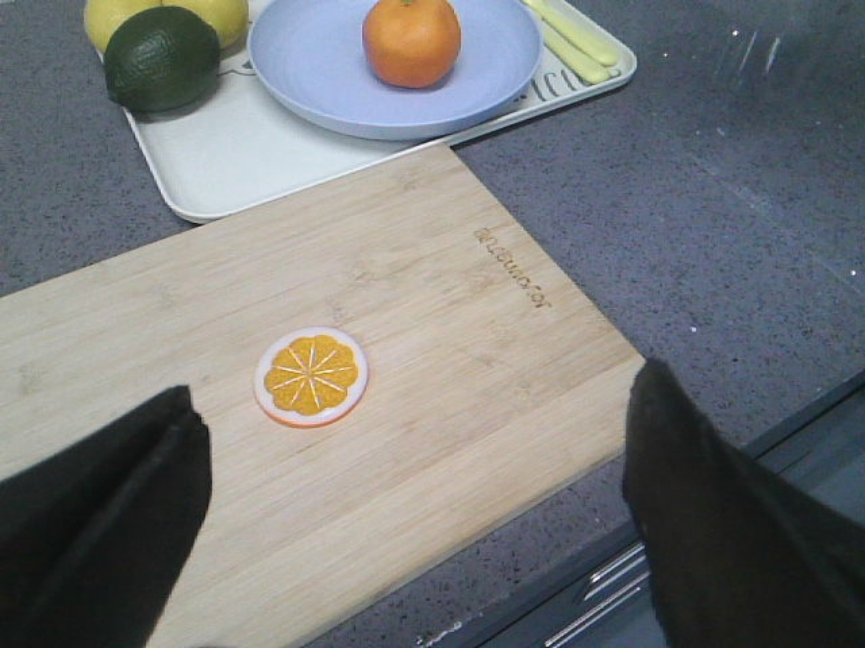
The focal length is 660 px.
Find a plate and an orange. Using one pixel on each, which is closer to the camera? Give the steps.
Plate: at (307, 60), depth ≈ 54.7 cm
Orange: at (412, 37), depth ≈ 47.2 cm
Comparison: 47.2 < 54.7
Closer: orange
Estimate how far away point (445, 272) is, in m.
0.386
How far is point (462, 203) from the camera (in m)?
0.422
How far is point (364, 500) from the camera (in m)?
0.300
